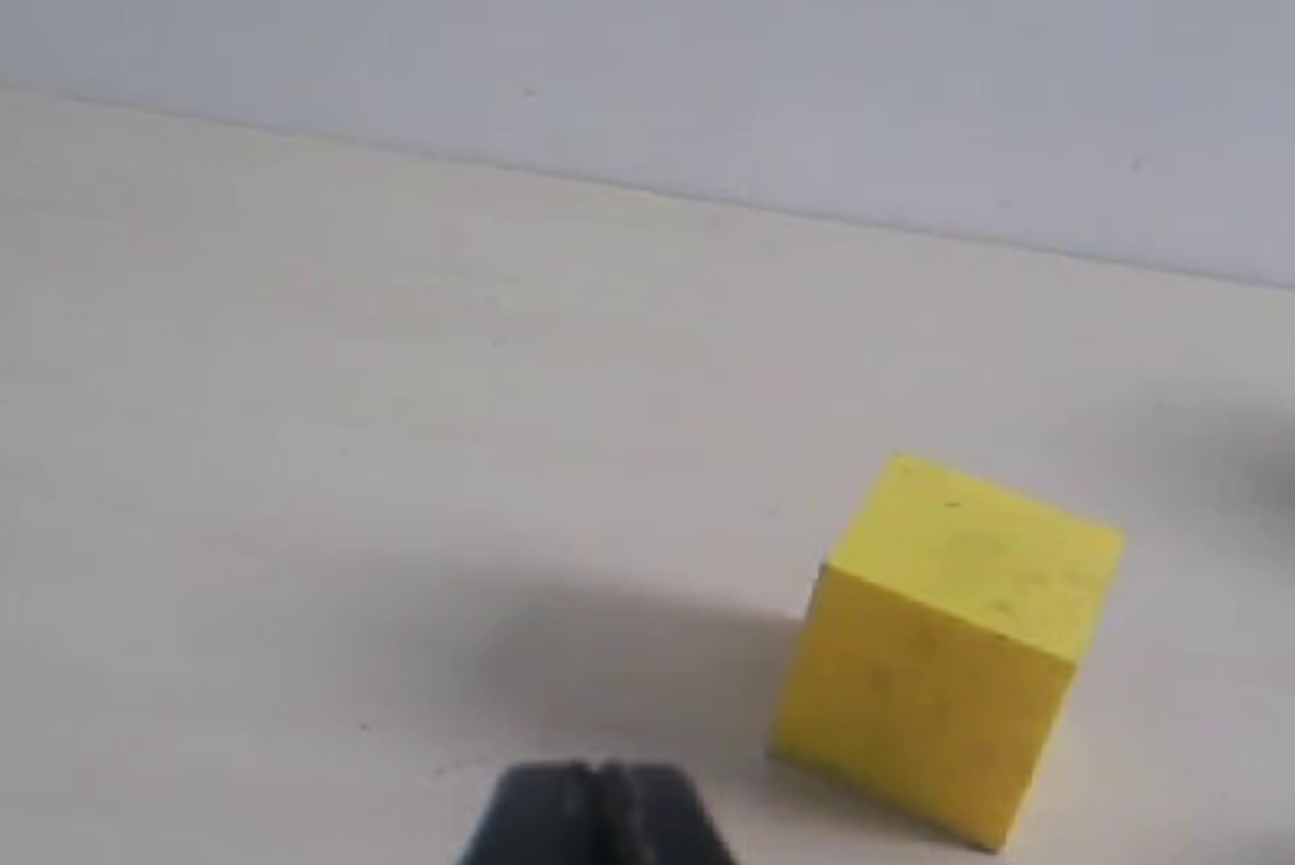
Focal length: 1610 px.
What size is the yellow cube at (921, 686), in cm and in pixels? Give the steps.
True span ≈ 8.1 cm
Edge pixels: (876, 794), (1004, 491)
Apparent span = √((1004 - 876)² + (794 - 491)²) = 329 px
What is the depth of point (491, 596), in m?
0.439
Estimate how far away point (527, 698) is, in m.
0.408
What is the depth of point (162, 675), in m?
0.394
